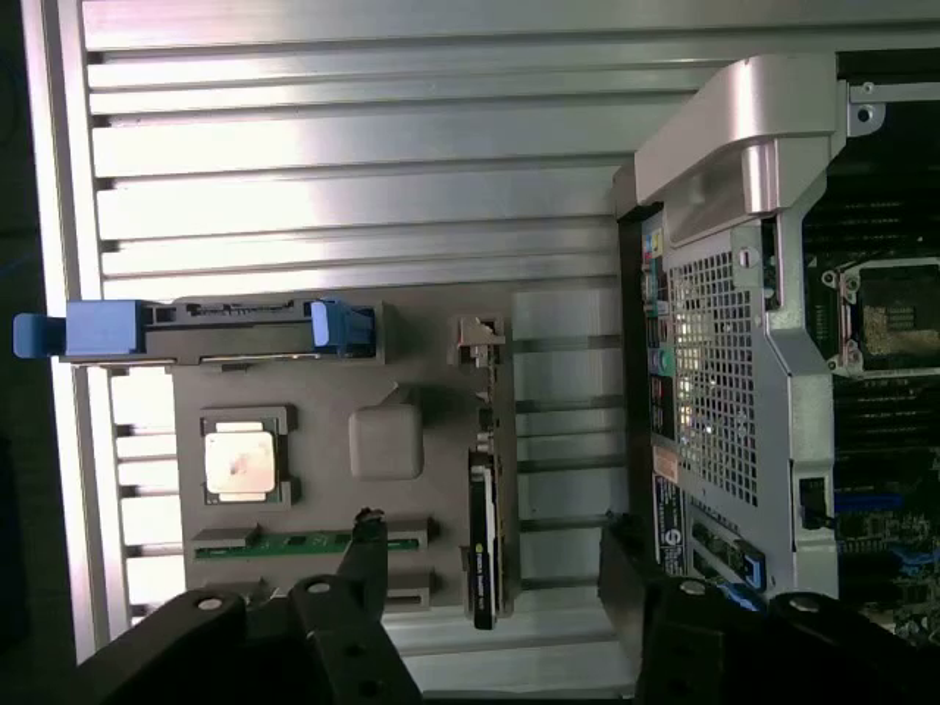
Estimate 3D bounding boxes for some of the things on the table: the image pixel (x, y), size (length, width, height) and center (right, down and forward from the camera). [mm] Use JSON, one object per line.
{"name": "silver computer case", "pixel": [735, 175], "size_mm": [226, 45, 168], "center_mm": [120, 3, 298]}

